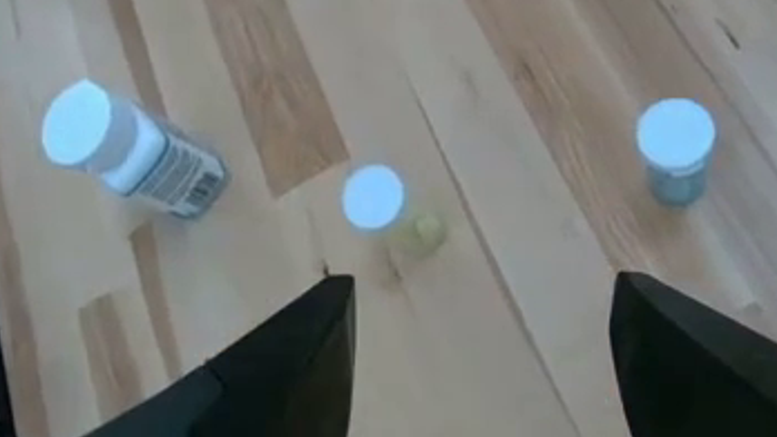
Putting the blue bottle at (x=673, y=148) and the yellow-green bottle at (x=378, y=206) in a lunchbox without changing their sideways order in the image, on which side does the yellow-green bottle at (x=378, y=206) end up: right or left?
left
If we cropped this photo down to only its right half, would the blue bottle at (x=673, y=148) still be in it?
yes
